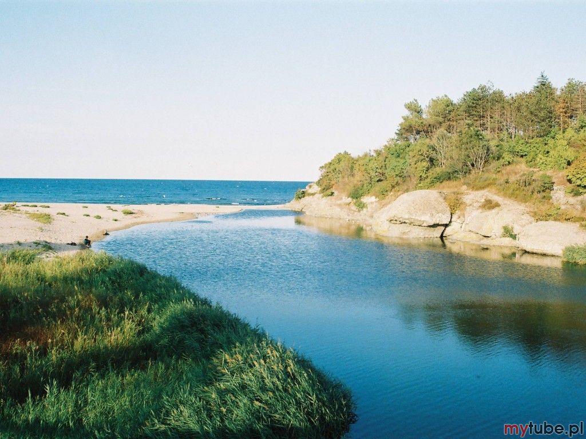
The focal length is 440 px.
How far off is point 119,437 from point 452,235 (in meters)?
42.4

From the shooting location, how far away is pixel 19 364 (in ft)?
33.6

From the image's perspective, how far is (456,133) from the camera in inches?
2368

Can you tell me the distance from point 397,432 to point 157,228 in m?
44.6

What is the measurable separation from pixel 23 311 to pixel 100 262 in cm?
871

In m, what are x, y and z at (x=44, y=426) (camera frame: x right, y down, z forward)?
(-4.55, 3.80, 8.00)

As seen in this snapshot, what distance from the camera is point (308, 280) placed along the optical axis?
26.2 metres

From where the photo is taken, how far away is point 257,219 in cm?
6700

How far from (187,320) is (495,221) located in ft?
115

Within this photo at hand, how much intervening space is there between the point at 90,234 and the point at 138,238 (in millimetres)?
4940

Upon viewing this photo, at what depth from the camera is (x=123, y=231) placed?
47.9m

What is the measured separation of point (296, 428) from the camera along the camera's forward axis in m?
8.89

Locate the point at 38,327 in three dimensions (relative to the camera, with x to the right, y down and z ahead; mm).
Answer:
(-6994, 2982, 11984)

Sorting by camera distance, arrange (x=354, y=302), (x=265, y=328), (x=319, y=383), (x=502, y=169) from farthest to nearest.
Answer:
(x=502, y=169)
(x=354, y=302)
(x=265, y=328)
(x=319, y=383)

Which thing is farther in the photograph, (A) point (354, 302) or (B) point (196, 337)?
(A) point (354, 302)

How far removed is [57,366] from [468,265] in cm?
2732

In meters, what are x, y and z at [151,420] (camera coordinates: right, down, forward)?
(-2.69, 3.82, 8.27)

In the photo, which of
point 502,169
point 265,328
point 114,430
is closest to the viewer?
point 114,430

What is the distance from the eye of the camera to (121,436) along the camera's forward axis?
25.4 feet

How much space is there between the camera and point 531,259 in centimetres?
3266

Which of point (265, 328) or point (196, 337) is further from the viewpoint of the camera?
point (265, 328)

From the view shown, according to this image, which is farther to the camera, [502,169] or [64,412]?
[502,169]

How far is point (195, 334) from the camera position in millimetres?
13094
